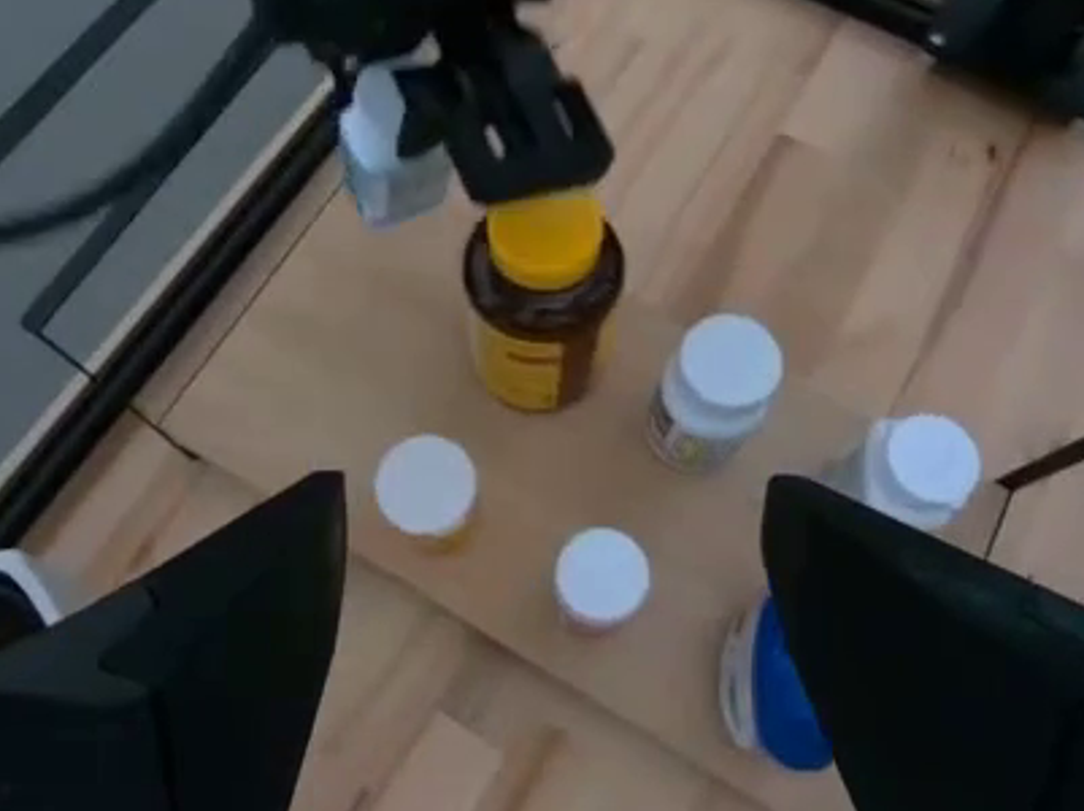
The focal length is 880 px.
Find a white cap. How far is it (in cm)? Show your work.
Location: (423, 485)
Opposite edges: (425, 436), (425, 536)
Apparent size = 536 - 436 = 100 px
Actual size: about 4.5 cm
Depth = focal length * actual size / apparent size = 880 * 4.5 / 100 = 39.6 cm
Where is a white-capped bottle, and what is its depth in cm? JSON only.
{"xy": [909, 474], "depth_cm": 36.4}
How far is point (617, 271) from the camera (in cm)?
37.5
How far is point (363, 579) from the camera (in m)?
0.483
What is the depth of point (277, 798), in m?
0.081
